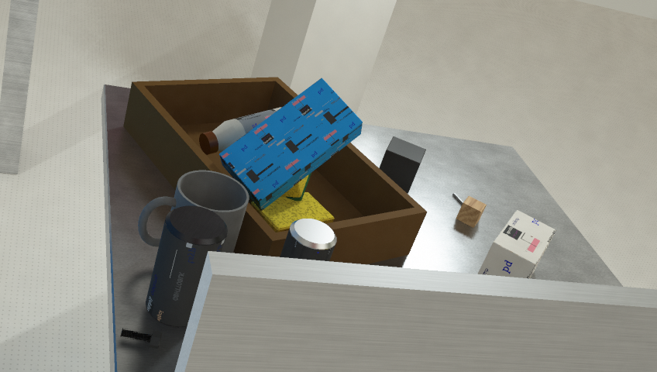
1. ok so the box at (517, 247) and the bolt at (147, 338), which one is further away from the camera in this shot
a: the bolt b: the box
b
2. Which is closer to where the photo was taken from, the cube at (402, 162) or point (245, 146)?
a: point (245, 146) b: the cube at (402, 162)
a
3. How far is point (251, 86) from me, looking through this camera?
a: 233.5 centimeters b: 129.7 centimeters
b
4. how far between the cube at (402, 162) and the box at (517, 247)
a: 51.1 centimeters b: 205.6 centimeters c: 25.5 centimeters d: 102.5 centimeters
c
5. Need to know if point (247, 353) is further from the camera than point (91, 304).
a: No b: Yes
a
